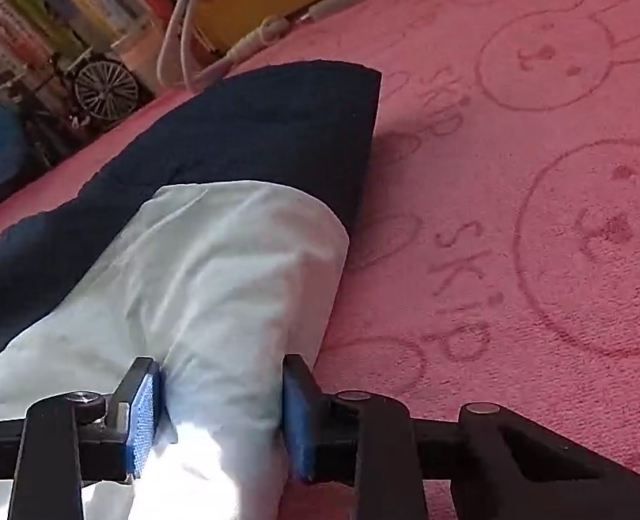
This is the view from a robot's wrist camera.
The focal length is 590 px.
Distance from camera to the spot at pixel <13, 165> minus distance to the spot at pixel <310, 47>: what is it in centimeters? 16.3 cm
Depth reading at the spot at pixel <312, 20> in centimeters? 38.0 cm
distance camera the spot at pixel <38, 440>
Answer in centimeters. 7.3 cm
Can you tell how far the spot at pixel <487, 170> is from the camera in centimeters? 19.4 cm
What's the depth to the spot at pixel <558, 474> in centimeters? 7.8 cm
